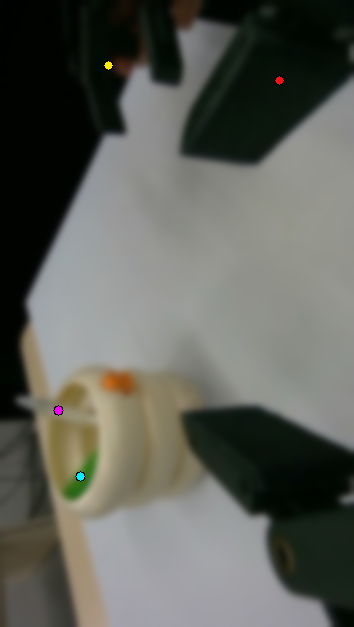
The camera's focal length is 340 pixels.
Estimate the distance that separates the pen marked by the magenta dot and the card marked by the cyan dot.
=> 0.049 m
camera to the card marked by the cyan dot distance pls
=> 0.243 m
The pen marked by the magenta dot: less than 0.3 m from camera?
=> yes
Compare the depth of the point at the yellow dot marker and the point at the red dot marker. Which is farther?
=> the point at the yellow dot marker
